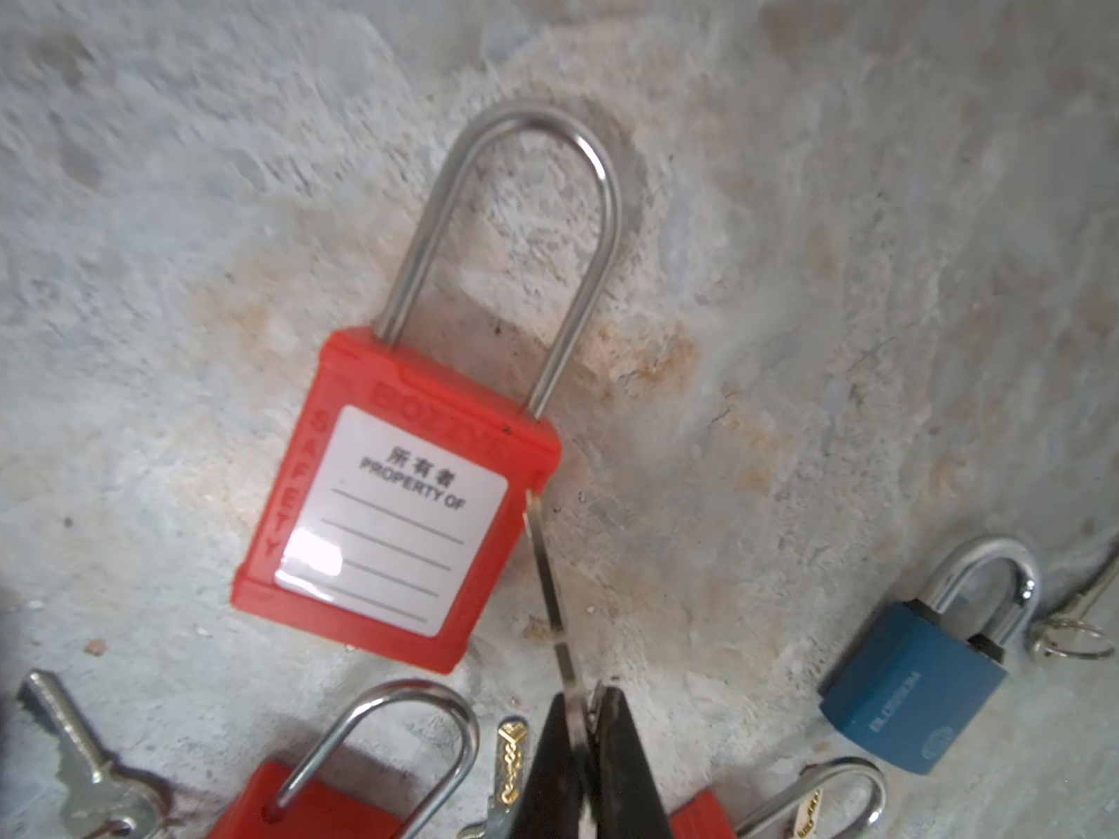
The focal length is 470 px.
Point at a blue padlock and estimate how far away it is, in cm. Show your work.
Position in the image: (919, 679)
Edges: (864, 748), (1022, 544)
Apparent span = sqrt((1022 - 864)**2 + (748 - 544)**2) = 258 px
Real span ~ 6.3 cm
Depth = focal length * real span / apparent span = 470 * 6.3 / 258 = 11.5 cm
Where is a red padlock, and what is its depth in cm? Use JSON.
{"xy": [387, 531], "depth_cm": 7.6}
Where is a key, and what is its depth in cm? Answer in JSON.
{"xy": [112, 805], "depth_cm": 10.0}
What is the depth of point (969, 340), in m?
0.11
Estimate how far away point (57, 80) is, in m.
0.07
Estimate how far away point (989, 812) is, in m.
0.16
